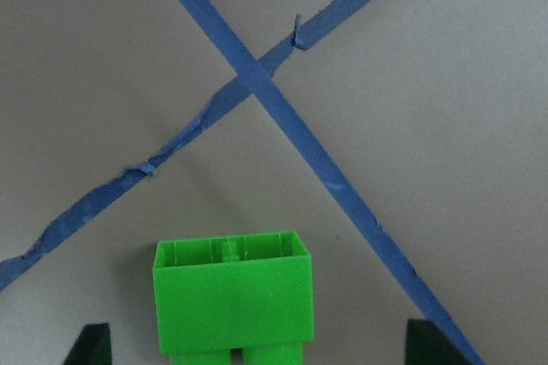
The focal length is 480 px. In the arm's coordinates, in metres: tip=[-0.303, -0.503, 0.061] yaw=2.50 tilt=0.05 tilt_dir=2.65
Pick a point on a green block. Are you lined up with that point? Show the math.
Green block: at (237, 291)
Spot straight below the gripper: (246, 298)
Gap right in the picture ≈ -0.004 m
Gap up in the picture ≈ 0.003 m
Picture right, in the arm's axes = (cos(yaw), sin(yaw)) = (cos(2.50), sin(2.50)) = (-0.801, 0.598)
Picture up, in the arm's axes = (-sin(yaw), cos(yaw)) = (-0.598, -0.801)
Move = gap right × picture right + gap up × picture up = -0.004 × (-0.801, 0.598) + 0.003 × (-0.598, -0.801) = (0.001, -0.005) m
Goal = tip + move = (-0.303, -0.503) + (0.001, -0.005) = (-0.302, -0.508) m
Length of the move = √(0.001² + (-0.005)²) = 0.005 m
Lined up (within 0.02 m)? 0.005 < 0.02, so yes
